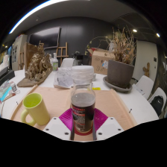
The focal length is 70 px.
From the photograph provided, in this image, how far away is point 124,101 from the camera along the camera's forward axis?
31.7 centimetres

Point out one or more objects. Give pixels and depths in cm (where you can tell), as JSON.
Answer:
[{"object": "white round table", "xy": [142, 106]}, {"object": "light wooden board", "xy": [113, 101], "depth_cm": 31.7}, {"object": "yellow-green mug", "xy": [34, 109], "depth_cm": 12.5}, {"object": "crumpled white bag", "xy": [63, 77], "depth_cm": 53.7}, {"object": "clear bottle", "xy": [83, 110]}, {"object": "brown dried arrangement", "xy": [37, 67]}]

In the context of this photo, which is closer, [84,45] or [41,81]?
[41,81]

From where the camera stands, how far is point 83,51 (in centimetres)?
213.9

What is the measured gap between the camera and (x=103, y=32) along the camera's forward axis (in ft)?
6.00

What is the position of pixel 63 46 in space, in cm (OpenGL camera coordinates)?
(-74.7, 130.6, -197.8)

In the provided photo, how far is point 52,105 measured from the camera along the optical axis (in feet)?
0.85

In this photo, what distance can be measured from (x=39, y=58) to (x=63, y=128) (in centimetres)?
65.8

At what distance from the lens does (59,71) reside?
0.69 meters

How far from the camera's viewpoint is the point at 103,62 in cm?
69.1

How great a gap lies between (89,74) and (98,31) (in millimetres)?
2643

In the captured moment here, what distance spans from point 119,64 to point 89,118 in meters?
0.38

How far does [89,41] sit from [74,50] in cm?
63.4

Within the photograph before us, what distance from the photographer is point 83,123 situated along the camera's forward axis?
115 mm

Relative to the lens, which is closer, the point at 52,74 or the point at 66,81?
the point at 66,81

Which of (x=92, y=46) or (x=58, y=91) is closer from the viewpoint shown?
(x=58, y=91)

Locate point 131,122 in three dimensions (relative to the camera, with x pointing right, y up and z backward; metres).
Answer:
(0.198, -0.164, -0.171)

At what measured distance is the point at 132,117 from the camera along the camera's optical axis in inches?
7.42
